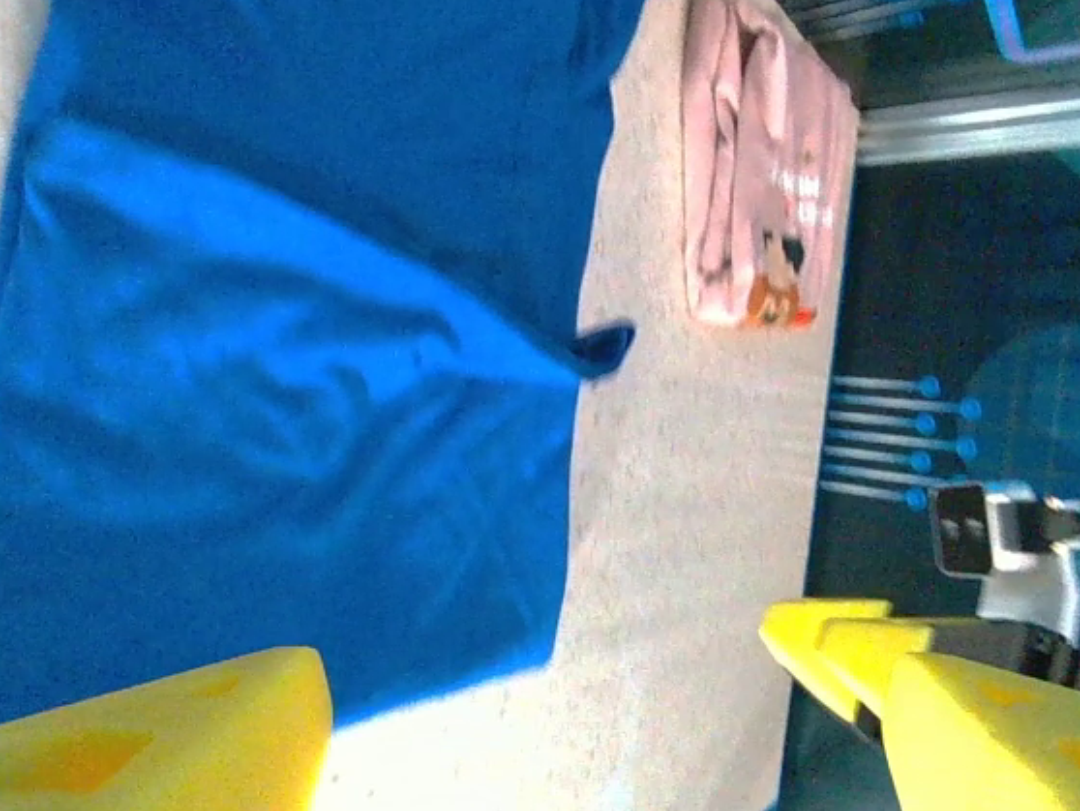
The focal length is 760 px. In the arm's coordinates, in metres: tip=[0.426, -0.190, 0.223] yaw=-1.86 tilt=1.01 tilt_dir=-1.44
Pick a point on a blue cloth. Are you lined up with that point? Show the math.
Blue cloth: at (281, 359)
Spot straight below the gripper: (3, 479)
Error right in the picture ≈ 0.080 m
Error up in the picture ≈ 0.031 m
Picture right, in the arm's axes = (cos(yaw), sin(yaw)) = (cos(-1.86), sin(-1.86)) = (-0.285, -0.958)
Picture up, in the arm's axes = (-sin(yaw), cos(yaw)) = (0.958, -0.285)
Move = error right * picture right + error up * picture up = 0.080 * (-0.285, -0.958) + 0.031 * (0.958, -0.285) = (0.007, -0.085) m
New position = tip + move = (0.426, -0.190) + (0.007, -0.085) = (0.433, -0.275) m
Distance to move = sqrt(0.007^2 + (-0.085)^2) = 0.085 m
Lined up (within 0.02 m)? 0.085 >= 0.02, so no
